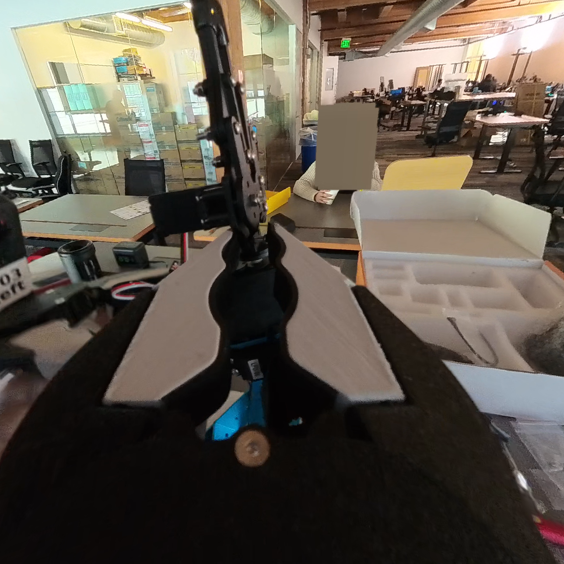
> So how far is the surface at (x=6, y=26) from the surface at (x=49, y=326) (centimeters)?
602.2 cm
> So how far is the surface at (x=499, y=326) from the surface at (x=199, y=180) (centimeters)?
454.0 cm
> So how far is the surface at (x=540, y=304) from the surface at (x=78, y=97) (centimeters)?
555.1 cm
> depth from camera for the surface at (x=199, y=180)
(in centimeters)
439.0 cm
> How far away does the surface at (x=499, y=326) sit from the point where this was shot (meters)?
0.479 m
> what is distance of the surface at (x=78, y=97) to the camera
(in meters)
3.907 m
